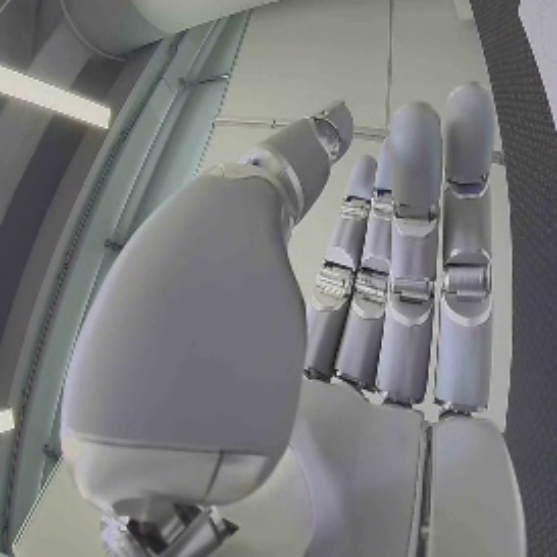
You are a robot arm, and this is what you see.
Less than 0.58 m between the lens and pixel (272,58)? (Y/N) N.
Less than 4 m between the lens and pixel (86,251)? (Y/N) Y.
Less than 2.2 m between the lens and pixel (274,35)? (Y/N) Y.
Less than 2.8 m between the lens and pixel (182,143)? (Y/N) Y.
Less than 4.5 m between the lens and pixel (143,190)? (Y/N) Y.
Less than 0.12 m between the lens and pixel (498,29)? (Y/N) N.
